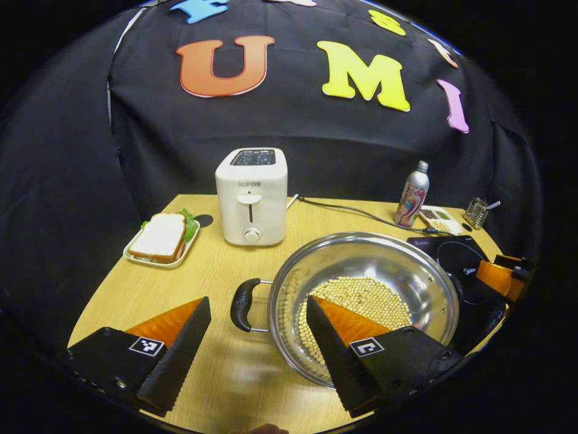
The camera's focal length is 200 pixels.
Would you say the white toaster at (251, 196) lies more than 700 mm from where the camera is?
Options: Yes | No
No

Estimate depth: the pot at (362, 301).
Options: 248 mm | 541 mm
248 mm

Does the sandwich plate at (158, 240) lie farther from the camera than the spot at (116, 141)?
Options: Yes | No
No

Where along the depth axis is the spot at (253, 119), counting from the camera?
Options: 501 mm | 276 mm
501 mm

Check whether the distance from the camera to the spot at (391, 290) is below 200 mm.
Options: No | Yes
No

